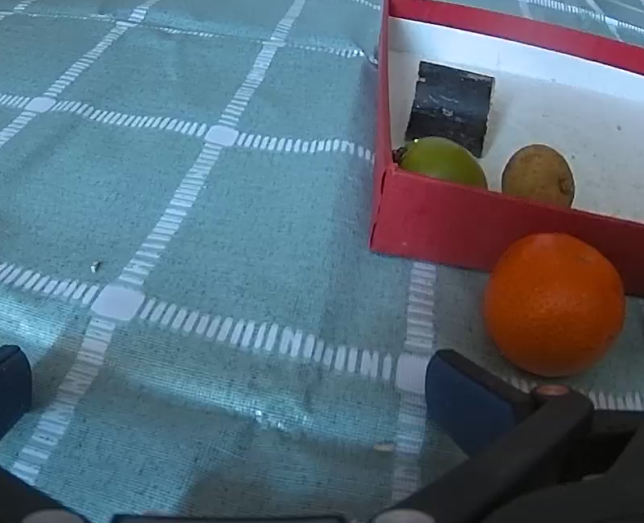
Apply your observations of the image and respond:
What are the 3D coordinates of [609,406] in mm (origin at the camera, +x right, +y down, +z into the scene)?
(87, 44, 162)

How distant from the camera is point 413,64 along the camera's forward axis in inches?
12.22

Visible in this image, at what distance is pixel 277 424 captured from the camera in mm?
146

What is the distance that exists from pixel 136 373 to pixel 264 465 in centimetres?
4.2

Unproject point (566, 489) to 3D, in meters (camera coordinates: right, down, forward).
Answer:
(0.032, 0.029, 0.069)

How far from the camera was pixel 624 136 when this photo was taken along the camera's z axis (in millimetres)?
287

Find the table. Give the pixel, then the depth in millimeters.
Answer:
[85,150], 223 millimeters

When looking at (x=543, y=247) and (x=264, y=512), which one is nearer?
(x=264, y=512)

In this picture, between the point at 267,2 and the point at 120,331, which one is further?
the point at 267,2

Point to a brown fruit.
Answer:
(537,182)

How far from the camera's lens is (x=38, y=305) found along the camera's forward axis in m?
0.160

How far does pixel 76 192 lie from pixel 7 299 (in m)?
0.057

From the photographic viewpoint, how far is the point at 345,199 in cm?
21.4

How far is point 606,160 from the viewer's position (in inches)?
10.41

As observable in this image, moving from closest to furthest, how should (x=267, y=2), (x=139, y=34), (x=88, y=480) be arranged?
1. (x=88, y=480)
2. (x=139, y=34)
3. (x=267, y=2)

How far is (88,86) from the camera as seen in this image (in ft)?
0.859

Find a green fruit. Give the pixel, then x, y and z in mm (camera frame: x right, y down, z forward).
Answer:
(439, 162), at (38, -31, 187)

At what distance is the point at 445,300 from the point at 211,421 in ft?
0.275

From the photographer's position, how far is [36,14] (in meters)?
0.328

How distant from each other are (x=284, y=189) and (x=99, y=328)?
0.294 feet
